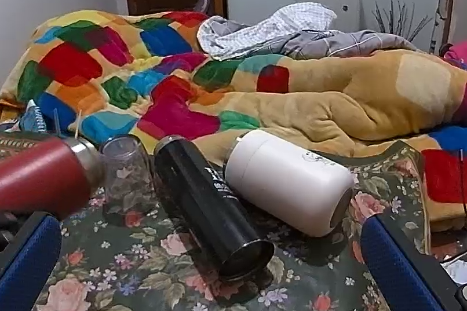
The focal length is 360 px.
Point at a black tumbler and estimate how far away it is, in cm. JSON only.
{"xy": [219, 224], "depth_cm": 34.0}
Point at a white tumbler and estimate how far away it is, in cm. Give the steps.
Location: (291, 182)
Opposite edges: (273, 214), (303, 148)
Span in pixels = √((303 − 273)² + (214 − 148)²) = 72 px
Physical span ≈ 7.9 cm
Depth = focal length × physical span / span in pixels = 360 × 7.9 / 72 = 39.5 cm
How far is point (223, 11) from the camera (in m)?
2.282
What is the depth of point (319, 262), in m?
0.352
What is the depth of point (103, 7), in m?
2.797
